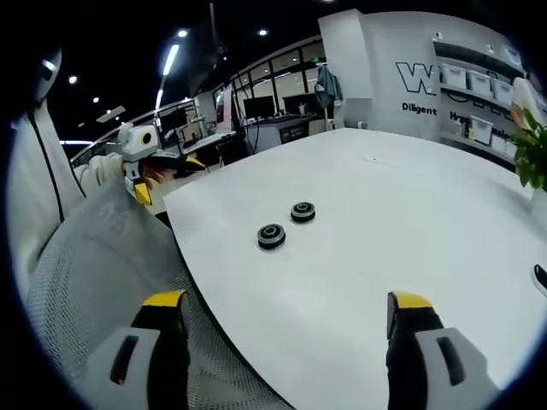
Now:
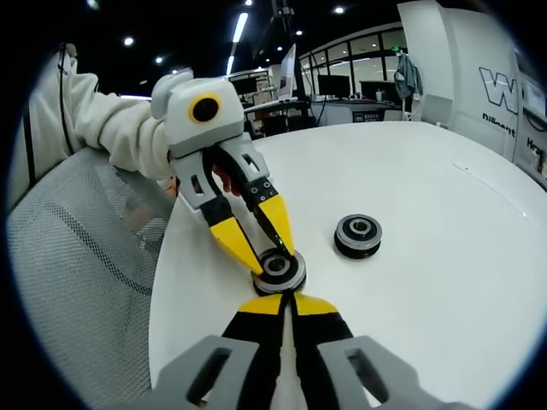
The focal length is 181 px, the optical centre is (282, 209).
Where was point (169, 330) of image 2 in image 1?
[222, 288]
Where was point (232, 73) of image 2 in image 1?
[160, 107]
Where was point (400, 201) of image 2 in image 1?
[323, 191]
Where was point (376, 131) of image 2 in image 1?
[302, 147]
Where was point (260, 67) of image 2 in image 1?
[186, 98]
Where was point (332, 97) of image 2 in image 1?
[259, 119]
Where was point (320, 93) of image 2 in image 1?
[247, 116]
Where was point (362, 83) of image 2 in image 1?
[285, 99]
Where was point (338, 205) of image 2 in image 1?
[287, 202]
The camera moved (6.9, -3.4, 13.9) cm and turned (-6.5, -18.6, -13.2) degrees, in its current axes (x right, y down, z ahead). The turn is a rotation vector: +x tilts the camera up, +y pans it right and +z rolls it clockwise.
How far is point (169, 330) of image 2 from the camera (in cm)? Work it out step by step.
Same point in image 1: (222, 288)
Lens distortion: too large to triangulate
Depth by eye ≈ 10.2 cm
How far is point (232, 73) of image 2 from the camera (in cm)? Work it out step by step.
Same point in image 1: (160, 107)
Lens distortion: too large to triangulate
Depth by eye ≈ 411.2 cm
